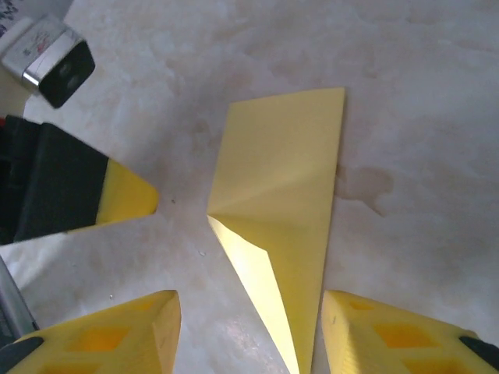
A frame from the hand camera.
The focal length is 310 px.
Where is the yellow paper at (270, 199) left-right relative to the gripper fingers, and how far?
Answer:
15 mm right
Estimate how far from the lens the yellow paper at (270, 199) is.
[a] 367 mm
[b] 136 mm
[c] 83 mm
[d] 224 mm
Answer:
d
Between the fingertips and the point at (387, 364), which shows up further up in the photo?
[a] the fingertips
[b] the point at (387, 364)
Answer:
a
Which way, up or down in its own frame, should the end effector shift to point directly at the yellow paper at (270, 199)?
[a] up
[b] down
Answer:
b
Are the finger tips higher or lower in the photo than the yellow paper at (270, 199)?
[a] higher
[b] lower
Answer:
b
